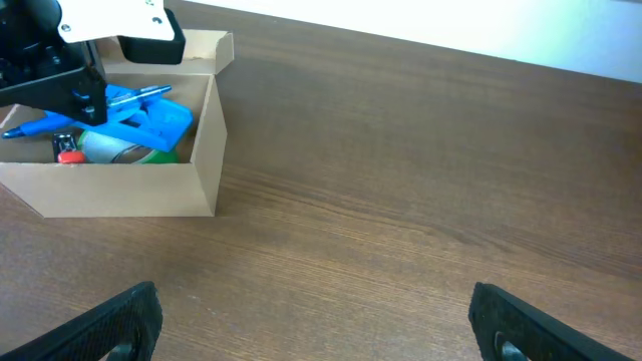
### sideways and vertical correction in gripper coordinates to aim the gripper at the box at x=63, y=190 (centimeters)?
left: 26 cm / down: 7 cm

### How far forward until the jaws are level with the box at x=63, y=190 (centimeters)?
about 22 cm

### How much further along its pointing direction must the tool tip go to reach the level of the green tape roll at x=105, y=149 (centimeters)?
about 26 cm

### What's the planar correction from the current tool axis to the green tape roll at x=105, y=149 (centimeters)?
left: 23 cm / down: 5 cm

